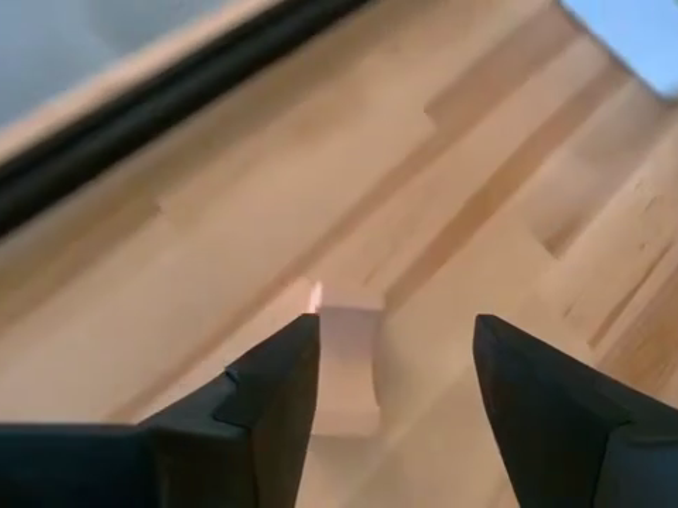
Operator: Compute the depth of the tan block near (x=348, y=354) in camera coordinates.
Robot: 20.7 cm.
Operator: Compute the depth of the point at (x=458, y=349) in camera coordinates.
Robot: 22.8 cm.
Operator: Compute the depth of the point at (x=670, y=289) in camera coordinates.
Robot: 26.0 cm.
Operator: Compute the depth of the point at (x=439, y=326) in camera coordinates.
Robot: 23.0 cm.
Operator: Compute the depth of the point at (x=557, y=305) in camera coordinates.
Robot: 24.5 cm.
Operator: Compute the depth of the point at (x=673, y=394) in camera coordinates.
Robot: 24.2 cm.
